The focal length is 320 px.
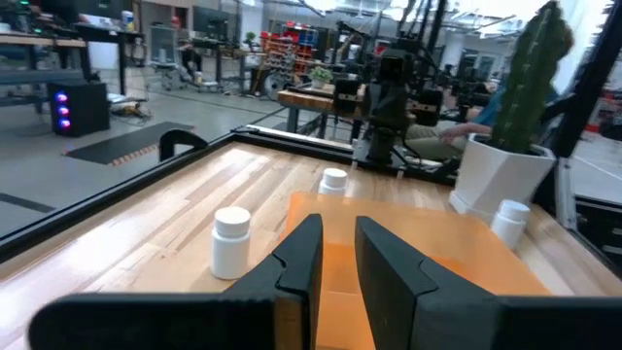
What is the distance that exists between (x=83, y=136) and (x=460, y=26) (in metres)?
4.201

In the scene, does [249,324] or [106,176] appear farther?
[106,176]

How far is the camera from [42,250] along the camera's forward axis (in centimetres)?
33.6

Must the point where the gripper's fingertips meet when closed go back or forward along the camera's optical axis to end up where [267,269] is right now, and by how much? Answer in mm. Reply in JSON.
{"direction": "back", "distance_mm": 43}

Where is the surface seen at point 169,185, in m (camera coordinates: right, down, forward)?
(-0.241, 0.012, 0.527)

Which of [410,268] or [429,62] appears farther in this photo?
[429,62]

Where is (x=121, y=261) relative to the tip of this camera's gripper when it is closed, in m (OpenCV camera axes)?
(-0.218, 0.071, 0.230)

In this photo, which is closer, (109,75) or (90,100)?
(90,100)

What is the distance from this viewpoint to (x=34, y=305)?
271 millimetres

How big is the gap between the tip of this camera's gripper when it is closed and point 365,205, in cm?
31.8

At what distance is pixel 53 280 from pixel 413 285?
0.369m

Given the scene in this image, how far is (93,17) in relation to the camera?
331.0 centimetres

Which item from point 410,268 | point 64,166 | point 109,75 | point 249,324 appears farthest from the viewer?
point 109,75

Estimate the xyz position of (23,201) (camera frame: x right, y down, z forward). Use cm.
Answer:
(-182.0, 14.9, 195.6)

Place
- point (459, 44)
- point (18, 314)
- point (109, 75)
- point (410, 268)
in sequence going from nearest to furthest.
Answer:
point (410, 268) → point (18, 314) → point (459, 44) → point (109, 75)

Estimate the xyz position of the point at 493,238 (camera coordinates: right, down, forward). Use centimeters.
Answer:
(22.1, 7.4, 38.4)

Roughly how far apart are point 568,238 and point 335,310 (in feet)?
1.752

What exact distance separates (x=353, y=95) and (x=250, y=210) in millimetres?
282

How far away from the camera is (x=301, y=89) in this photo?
1678 mm

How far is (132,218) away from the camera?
1.376 feet

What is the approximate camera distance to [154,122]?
3.721m

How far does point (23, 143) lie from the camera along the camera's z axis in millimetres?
2788

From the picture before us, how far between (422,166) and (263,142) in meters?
0.397

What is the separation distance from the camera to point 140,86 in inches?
182.07

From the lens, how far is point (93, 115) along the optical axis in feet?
10.686

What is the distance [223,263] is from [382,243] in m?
0.282

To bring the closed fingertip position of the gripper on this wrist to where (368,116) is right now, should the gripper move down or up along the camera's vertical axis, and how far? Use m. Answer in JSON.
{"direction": "up", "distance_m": 0.127}
